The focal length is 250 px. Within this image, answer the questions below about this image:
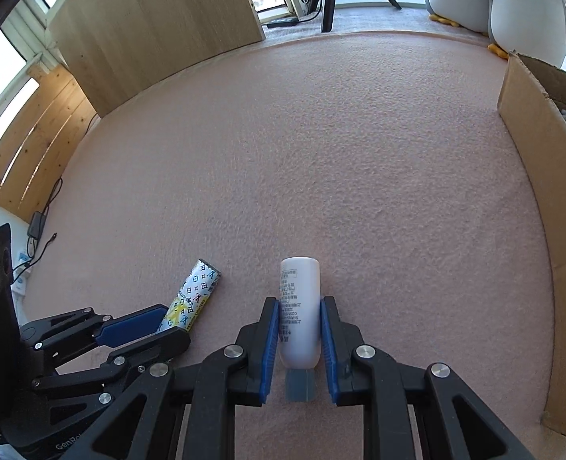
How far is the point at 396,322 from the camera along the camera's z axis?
112 millimetres

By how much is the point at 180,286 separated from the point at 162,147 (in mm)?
189

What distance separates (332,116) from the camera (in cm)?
18.8

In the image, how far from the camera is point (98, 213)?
272mm

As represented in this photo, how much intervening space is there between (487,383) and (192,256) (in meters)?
0.210

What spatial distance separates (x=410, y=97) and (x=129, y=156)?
358mm

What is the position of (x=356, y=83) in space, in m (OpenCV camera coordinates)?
(0.068, -0.142, 0.199)

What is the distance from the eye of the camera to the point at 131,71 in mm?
403

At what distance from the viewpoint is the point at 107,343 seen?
0.122 metres

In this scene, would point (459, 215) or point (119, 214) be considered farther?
point (119, 214)

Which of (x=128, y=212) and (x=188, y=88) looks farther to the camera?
(x=188, y=88)

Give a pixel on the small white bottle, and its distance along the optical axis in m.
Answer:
[299,311], 0.110 m

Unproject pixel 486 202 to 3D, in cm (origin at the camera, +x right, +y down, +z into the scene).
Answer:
(12.8, -1.9, 11.7)

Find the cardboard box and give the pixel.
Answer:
(553, 212)

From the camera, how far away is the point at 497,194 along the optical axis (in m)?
0.115

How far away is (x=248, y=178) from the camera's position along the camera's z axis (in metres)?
0.187

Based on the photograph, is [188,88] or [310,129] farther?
[188,88]

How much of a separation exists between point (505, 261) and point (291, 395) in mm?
141

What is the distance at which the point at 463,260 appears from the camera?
0.362 feet
